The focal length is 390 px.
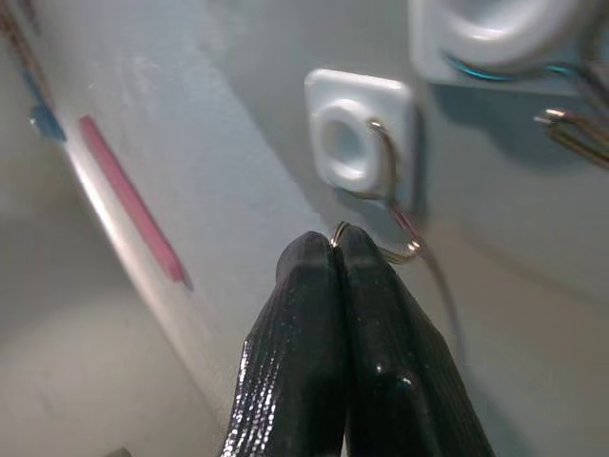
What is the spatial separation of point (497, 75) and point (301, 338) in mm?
62

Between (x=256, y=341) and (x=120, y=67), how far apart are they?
350mm

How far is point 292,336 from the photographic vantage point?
0.199 feet

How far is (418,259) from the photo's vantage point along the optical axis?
133mm

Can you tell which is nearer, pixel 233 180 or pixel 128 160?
pixel 233 180

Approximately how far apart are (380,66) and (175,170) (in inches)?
10.38

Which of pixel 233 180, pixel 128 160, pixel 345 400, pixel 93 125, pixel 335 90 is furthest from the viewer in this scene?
pixel 93 125

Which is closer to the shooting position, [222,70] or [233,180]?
[222,70]

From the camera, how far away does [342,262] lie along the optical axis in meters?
0.081

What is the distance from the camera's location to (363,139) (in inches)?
4.42

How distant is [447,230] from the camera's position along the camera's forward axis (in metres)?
0.118

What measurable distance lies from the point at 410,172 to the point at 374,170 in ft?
0.034

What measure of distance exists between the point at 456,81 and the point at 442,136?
0.021 meters

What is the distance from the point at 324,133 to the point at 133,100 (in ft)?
0.938

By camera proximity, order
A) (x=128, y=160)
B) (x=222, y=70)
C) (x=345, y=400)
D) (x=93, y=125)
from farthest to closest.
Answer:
1. (x=93, y=125)
2. (x=128, y=160)
3. (x=222, y=70)
4. (x=345, y=400)

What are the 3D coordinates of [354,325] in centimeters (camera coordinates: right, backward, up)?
(0.9, -6.6, -1.7)

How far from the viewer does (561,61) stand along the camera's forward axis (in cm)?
6.5

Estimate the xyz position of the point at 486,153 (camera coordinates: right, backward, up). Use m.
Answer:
(0.045, -0.095, 0.017)

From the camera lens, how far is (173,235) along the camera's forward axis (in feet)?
1.533

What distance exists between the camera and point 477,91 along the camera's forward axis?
3.53 inches

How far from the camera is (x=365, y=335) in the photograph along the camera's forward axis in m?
0.063

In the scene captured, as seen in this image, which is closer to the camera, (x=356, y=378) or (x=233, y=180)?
(x=356, y=378)

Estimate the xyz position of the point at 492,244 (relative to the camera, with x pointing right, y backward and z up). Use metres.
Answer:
(0.053, -0.107, -0.006)
